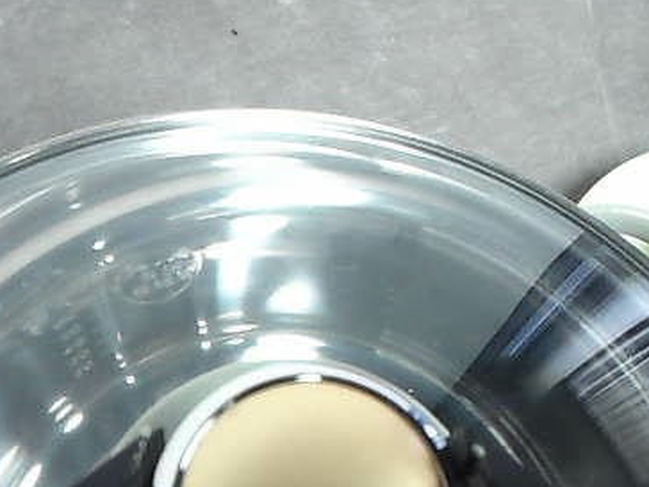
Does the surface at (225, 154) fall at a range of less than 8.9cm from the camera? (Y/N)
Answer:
N
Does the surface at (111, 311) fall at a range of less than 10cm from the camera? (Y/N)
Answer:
N
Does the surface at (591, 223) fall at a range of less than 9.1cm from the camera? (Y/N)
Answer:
N
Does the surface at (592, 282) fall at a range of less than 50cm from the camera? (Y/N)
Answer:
Y
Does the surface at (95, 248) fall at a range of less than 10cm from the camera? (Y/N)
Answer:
N
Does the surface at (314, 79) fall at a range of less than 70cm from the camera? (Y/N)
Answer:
Y
